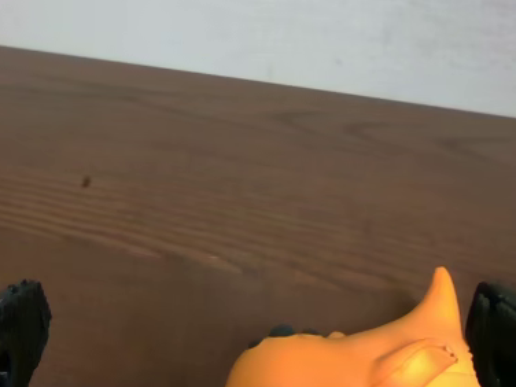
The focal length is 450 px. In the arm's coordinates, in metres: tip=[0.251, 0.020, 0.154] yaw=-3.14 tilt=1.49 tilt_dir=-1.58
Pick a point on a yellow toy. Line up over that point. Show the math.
Yellow toy: at (408, 357)
Spot straight below the gripper: below the picture
Offset right in the picture: about 0.078 m
Offset up in the picture: about 0.053 m
Picture right, in the arm's axes = (cos(yaw), sin(yaw)) = (cos(-3.14), sin(-3.14)) = (-1.000, -0.002)
Picture up, in the arm's axes = (-sin(yaw), cos(yaw)) = (0.002, -1.000)
Move = offset right * picture right + offset up * picture up = 0.078 * (-1.000, -0.002) + 0.053 * (0.002, -1.000) = (-0.078, -0.053) m
Goal = tip + move = (0.251, 0.020) + (-0.078, -0.053) = (0.173, -0.033) m
Length of the move = sqrt((-0.078)^2 + (-0.053)^2) = 0.094 m
Lined up before the move (within 0.02 m)? 0.094 >= 0.02, so no
